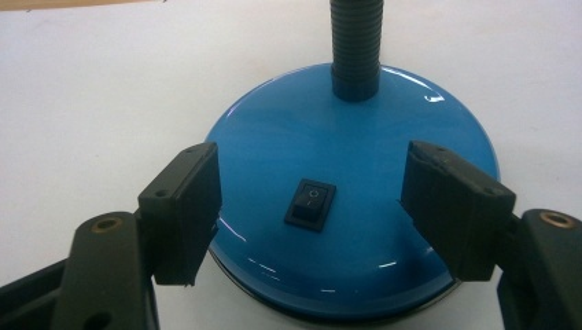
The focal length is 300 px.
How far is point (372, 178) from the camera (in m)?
0.125
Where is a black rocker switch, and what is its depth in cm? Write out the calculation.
Pixel: (309, 205)
Endpoints: (302, 226), (317, 181)
Apparent span = √((317 - 302)² + (226 - 181)²) = 47 px
Actual span ≈ 2.0 cm
Depth = focal length × actual span / apparent span = 300 × 2.0 / 47 = 12.8 cm
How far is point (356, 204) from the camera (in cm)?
11.8
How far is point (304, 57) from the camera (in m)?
0.233
